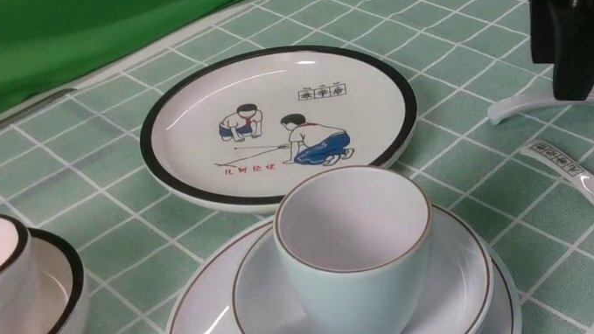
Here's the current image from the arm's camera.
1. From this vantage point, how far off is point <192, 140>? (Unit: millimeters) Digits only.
570
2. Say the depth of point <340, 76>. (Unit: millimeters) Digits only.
606
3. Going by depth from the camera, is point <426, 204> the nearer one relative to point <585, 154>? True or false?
true
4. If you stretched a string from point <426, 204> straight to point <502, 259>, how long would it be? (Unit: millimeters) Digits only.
113
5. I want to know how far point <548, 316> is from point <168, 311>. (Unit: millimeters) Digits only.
209
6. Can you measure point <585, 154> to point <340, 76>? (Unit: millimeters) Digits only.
195
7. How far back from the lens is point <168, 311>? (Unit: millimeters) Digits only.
454
